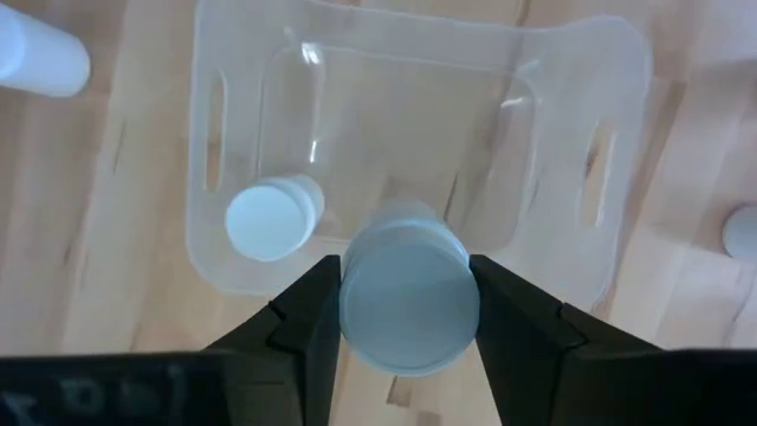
What's the z-distance of the round cap @ (269,220) from the camera? -> 174 mm
What gripper opening do I need for the round cap @ (269,220)? -> 35 mm
